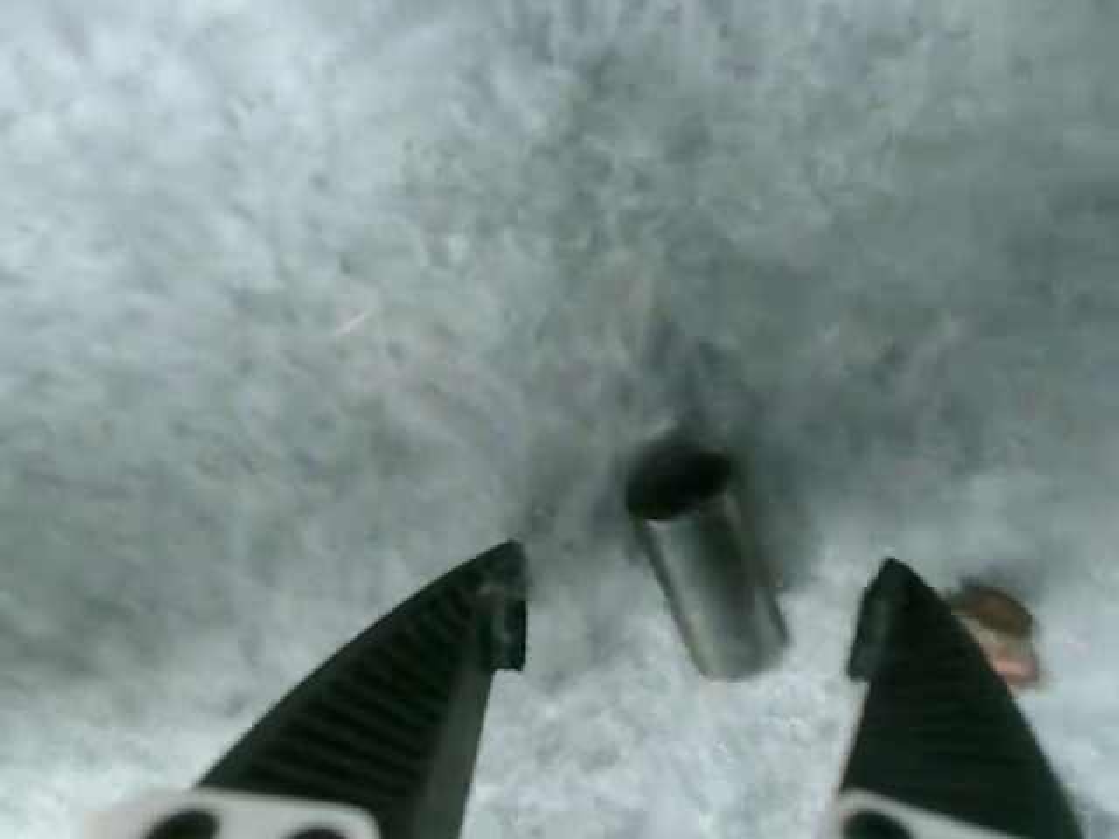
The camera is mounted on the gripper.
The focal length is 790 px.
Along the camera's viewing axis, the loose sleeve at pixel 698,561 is 0.131 m out.
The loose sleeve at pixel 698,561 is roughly 0.020 m across.
